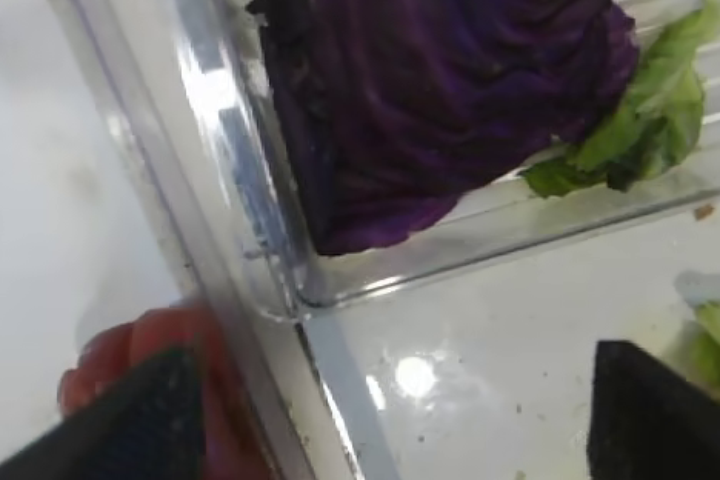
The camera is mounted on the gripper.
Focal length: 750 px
(1) Give the lateral move that would center the gripper on the cabbage at x=446, y=34. Tell me briefly.
Solution: It's 1.4 cm to the right.
